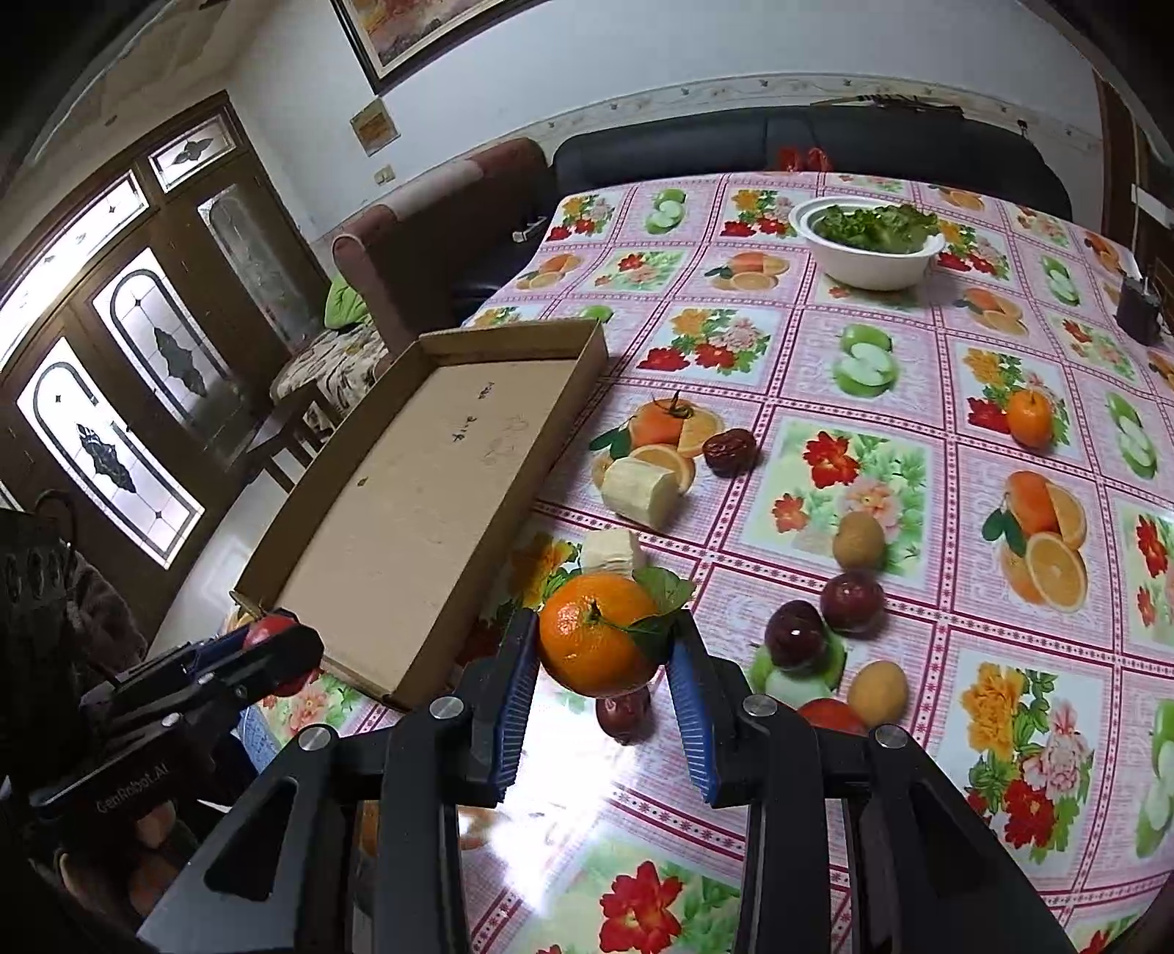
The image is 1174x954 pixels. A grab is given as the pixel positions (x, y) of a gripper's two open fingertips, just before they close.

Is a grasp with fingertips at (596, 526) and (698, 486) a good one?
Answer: Yes

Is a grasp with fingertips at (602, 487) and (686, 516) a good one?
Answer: Yes

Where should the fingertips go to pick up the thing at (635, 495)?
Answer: [[613, 550], [664, 458]]

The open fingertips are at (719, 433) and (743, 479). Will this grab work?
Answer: Yes

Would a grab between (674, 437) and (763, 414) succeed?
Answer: No

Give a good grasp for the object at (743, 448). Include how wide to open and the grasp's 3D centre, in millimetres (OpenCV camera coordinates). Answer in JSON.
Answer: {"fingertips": [[684, 468], [776, 440]], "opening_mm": 57, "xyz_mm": [75, -29, 249]}

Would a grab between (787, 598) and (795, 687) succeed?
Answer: Yes

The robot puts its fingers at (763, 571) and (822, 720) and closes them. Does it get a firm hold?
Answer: Yes

